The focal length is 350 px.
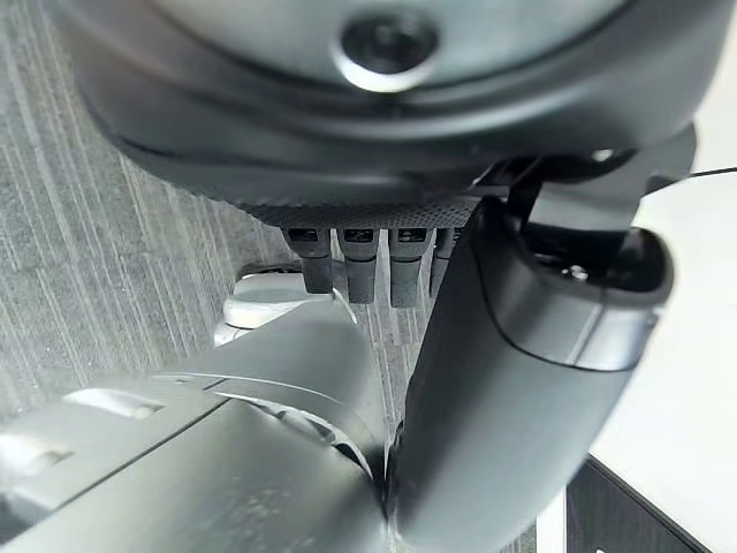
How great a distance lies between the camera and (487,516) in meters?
0.070

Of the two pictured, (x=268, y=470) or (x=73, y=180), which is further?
(x=73, y=180)

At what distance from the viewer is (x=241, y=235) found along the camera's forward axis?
540 millimetres

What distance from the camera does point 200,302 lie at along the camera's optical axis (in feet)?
1.817

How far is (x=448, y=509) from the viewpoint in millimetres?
73

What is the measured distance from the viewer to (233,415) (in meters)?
0.104

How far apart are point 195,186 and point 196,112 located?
0.060 feet

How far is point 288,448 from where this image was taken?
100 mm

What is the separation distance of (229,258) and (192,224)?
0.071m

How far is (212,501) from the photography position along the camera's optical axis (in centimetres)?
6.1

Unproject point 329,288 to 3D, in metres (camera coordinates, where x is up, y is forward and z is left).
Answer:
(0.001, 0.171, 0.027)

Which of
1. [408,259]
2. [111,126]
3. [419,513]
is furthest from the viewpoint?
[408,259]

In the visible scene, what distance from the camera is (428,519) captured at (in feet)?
0.251

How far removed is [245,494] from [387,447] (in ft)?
0.142

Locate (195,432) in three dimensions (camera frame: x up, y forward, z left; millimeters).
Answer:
(-31, 78, 42)

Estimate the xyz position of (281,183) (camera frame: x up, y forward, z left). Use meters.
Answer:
(0.019, 0.064, 0.019)

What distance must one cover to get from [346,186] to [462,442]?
0.052 metres

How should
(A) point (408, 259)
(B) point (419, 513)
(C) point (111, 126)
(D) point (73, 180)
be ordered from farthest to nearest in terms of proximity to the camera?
1. (D) point (73, 180)
2. (A) point (408, 259)
3. (B) point (419, 513)
4. (C) point (111, 126)

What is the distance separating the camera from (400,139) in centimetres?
5.2

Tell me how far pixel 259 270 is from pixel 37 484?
517mm

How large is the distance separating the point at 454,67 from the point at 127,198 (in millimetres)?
604

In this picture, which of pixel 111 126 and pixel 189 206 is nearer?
pixel 111 126

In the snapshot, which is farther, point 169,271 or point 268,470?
point 169,271
